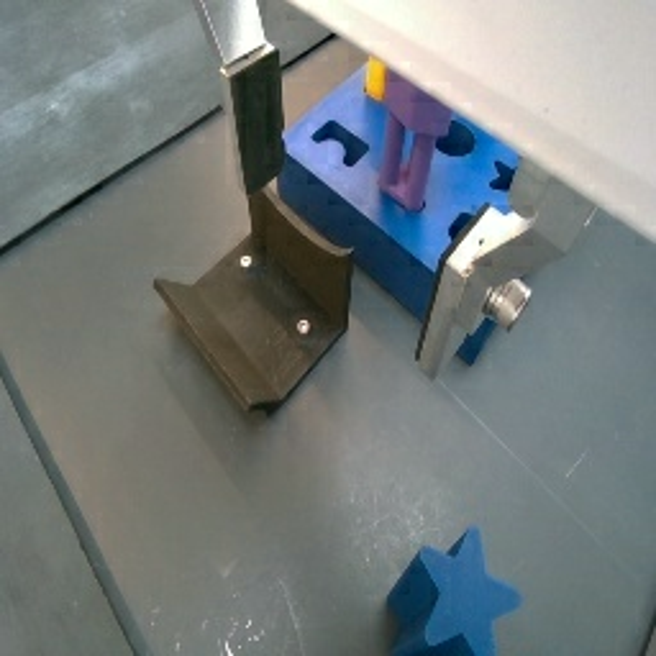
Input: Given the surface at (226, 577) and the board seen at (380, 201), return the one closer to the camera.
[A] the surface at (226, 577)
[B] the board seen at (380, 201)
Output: A
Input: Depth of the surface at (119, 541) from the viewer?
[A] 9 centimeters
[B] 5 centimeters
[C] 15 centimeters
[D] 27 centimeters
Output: D
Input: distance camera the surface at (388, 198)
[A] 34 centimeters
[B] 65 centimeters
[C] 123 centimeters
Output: A
